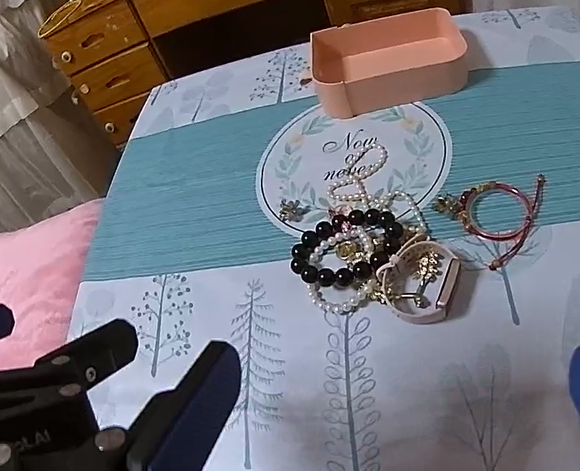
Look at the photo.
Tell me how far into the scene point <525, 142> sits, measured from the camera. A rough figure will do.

approximately 15in

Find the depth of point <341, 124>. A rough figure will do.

approximately 19in

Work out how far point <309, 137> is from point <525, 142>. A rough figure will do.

approximately 9in

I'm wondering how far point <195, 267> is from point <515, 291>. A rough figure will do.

approximately 12in

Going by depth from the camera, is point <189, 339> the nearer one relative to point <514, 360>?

no

